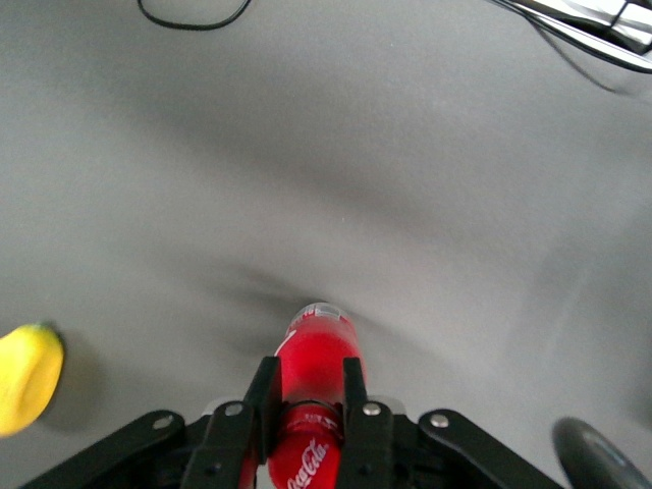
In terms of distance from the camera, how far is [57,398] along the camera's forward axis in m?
0.334

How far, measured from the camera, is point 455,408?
33.3 cm

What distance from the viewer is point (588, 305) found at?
0.326m

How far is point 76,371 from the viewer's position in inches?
13.09

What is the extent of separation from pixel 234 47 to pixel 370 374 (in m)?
0.291

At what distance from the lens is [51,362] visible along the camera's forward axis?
0.308 meters

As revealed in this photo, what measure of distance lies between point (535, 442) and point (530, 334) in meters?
0.095

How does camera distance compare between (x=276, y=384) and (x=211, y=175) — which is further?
(x=211, y=175)

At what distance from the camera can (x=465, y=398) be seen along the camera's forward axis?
33.2 cm

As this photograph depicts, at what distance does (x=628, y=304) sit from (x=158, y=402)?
406mm

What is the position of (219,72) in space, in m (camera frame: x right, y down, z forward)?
(-0.090, -0.139, 0.316)

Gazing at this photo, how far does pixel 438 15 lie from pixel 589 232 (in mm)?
216

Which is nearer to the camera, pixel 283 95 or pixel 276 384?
pixel 276 384

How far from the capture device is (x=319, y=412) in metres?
0.133

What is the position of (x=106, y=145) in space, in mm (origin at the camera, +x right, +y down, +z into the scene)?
(-185, -82, 321)

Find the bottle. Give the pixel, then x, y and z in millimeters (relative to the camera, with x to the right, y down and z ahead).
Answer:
(317, 392), at (-5, 58, 153)

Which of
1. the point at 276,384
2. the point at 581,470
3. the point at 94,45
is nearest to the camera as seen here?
the point at 276,384

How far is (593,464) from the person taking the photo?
0.874ft
